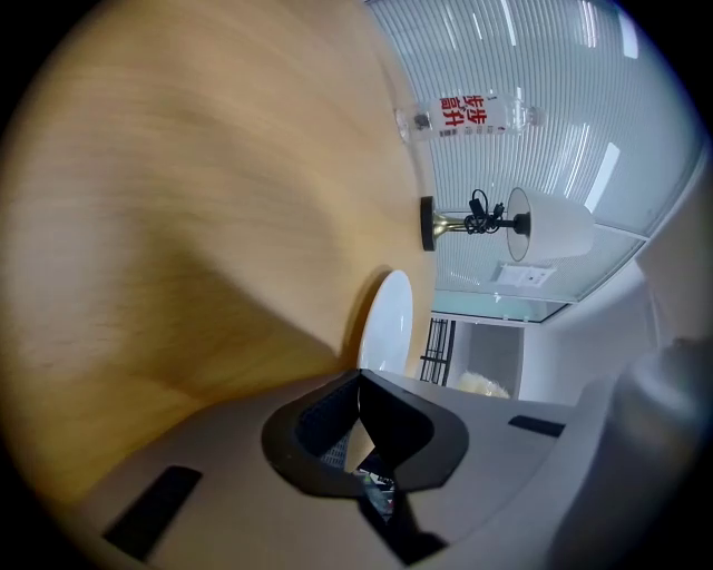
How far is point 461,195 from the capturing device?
29.64 inches

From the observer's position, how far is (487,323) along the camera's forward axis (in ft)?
6.630

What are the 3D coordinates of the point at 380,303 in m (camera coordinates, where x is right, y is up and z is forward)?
(0.021, -0.015, 0.144)

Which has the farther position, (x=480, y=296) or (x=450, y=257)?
(x=480, y=296)

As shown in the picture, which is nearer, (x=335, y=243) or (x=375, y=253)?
(x=335, y=243)

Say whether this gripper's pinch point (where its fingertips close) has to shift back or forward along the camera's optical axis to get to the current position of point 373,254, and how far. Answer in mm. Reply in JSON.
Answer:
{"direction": "forward", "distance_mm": 36}

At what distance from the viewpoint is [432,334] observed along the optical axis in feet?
8.285

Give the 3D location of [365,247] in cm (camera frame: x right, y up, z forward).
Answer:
(0.8, 3.1, 13.6)

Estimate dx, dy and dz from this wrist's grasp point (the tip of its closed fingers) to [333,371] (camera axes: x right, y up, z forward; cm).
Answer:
(-2.5, -1.1, 0.7)

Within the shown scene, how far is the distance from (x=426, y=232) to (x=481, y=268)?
4.187 ft

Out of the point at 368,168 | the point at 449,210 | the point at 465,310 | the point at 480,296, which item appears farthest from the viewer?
the point at 465,310

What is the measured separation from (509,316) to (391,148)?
2686 mm

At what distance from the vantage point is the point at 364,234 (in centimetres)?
13.4

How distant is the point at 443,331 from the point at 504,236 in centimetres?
197.6

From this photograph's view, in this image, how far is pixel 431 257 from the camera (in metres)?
0.493

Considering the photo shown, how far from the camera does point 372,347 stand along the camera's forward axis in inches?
5.45

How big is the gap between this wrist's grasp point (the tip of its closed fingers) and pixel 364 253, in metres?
0.084

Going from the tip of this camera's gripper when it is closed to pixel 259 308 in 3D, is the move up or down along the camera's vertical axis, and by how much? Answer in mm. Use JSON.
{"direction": "up", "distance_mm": 45}

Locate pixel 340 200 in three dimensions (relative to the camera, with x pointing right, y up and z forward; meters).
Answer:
(-0.009, 0.052, 0.096)

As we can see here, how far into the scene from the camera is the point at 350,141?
9.8 cm

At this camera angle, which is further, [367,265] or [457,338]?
[457,338]

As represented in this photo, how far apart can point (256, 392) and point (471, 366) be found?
3.199m

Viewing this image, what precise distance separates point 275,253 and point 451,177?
963 millimetres

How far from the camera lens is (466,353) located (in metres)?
2.353

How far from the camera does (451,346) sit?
2.356m

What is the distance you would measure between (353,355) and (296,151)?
0.452 ft

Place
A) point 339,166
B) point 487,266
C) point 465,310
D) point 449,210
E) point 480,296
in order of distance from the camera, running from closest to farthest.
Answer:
1. point 339,166
2. point 449,210
3. point 487,266
4. point 480,296
5. point 465,310
